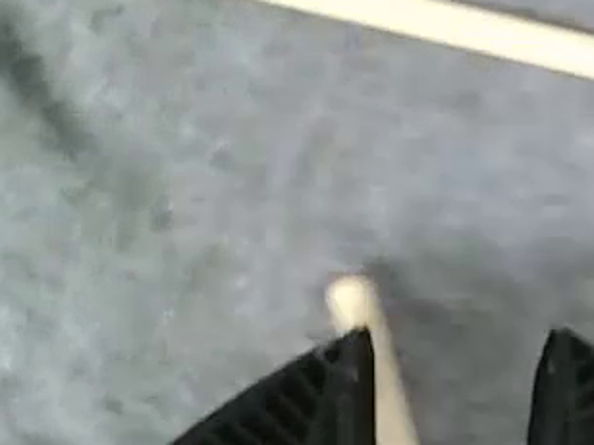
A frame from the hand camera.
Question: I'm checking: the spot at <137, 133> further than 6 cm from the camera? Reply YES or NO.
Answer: YES.

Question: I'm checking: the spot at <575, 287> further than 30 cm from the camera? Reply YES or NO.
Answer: NO.

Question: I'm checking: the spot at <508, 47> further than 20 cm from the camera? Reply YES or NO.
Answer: NO.

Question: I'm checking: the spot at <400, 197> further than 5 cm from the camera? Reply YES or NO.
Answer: YES.

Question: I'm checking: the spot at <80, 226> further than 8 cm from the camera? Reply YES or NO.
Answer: YES.

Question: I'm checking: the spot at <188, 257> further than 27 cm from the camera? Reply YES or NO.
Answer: NO.

